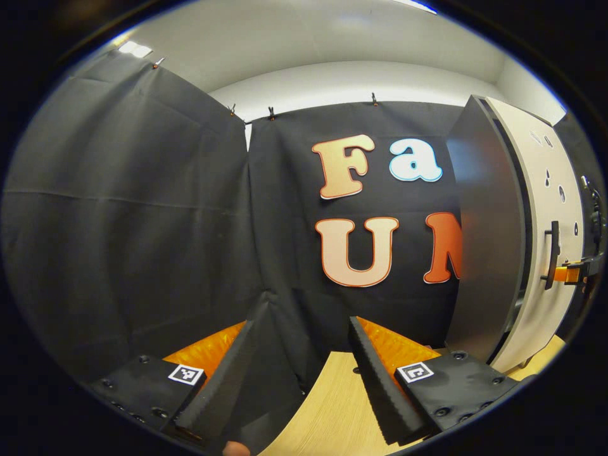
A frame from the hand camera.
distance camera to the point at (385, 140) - 0.786 metres
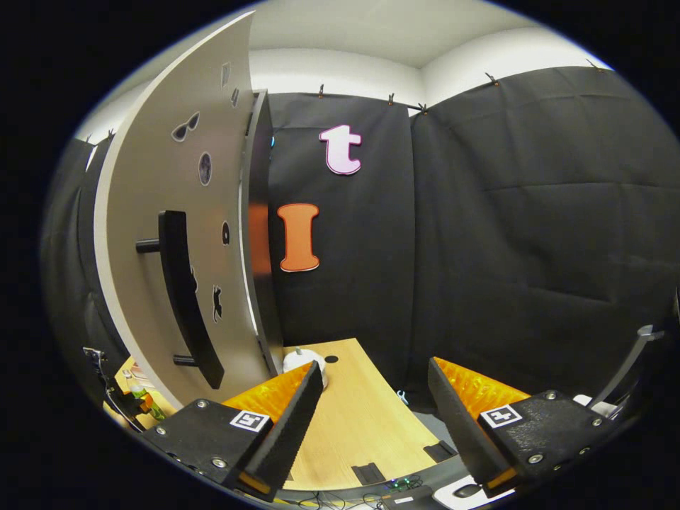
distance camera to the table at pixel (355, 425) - 0.459 metres
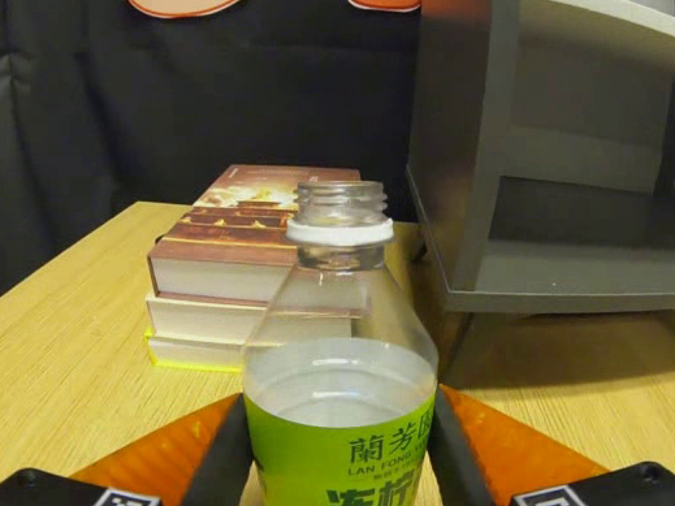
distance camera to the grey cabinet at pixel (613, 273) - 0.243 metres
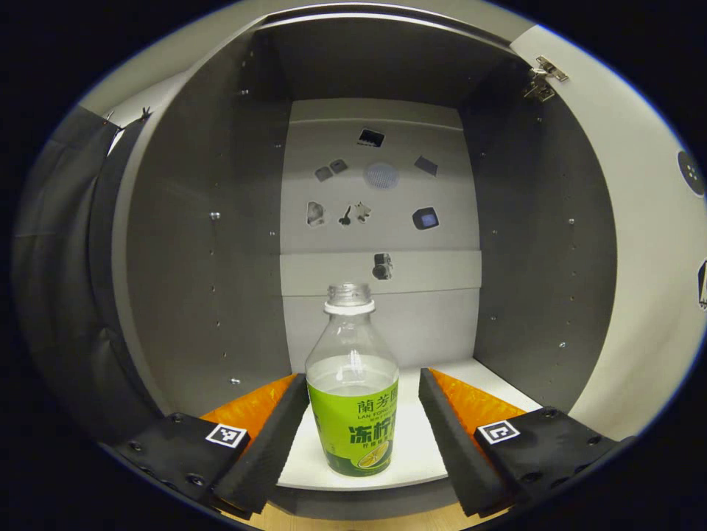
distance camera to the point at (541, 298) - 0.232 metres
